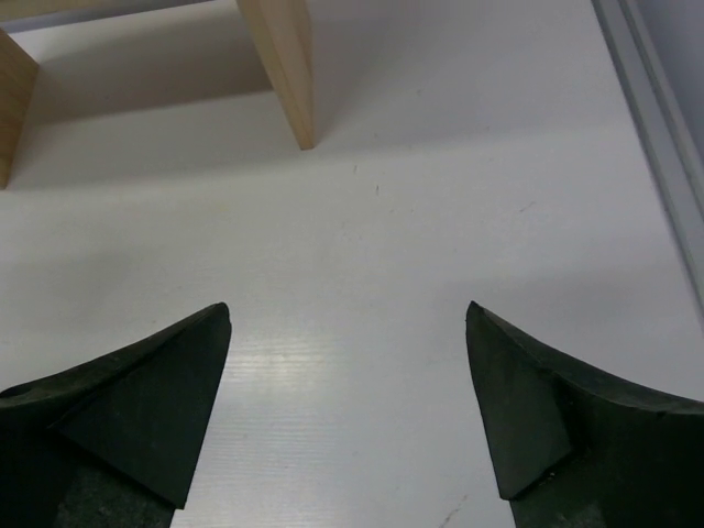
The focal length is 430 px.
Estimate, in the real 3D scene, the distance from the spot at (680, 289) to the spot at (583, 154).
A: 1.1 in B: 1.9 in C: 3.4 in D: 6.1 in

D

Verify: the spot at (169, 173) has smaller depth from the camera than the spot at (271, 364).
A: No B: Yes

A

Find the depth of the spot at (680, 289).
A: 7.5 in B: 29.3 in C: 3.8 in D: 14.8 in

D

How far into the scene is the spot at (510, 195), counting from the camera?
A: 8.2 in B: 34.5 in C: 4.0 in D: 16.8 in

D

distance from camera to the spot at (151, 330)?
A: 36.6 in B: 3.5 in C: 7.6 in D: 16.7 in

D

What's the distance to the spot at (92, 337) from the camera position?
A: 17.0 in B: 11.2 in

A

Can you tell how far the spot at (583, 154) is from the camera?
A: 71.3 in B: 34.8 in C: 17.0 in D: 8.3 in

C

